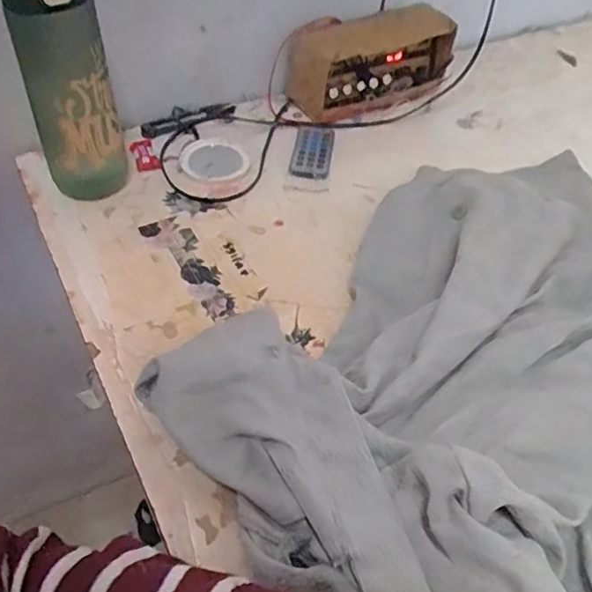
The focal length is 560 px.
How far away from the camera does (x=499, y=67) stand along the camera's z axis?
757 millimetres

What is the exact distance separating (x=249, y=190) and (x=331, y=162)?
9.5 cm

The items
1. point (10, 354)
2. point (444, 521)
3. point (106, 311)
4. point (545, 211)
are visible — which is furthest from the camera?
point (10, 354)

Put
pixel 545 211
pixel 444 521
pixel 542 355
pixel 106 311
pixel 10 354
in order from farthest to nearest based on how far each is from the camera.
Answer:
pixel 10 354 → pixel 545 211 → pixel 106 311 → pixel 542 355 → pixel 444 521

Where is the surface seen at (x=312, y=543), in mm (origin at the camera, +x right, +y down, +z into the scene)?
(9, 148, 325)

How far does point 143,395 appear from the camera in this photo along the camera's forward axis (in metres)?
0.377

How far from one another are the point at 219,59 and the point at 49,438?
2.109ft

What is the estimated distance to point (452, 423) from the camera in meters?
0.363

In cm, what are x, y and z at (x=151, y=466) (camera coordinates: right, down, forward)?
(-9.9, 11.7, 37.0)

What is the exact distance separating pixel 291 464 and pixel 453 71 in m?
0.553

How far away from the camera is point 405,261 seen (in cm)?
48.8

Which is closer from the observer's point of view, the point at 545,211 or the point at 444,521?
the point at 444,521

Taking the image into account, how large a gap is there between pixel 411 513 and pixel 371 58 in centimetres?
52.9

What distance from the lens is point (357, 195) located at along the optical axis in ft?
1.916

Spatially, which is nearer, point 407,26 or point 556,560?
point 556,560

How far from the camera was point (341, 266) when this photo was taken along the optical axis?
0.518 m

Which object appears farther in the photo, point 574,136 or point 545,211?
point 574,136

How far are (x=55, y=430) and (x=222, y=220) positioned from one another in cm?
55.8

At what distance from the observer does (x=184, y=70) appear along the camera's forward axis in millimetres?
677

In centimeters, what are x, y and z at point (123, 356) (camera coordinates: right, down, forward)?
(-13.6, 4.8, 43.1)

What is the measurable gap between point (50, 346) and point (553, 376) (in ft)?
2.323

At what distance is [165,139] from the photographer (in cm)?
63.0

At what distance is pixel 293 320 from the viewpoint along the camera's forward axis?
467 mm
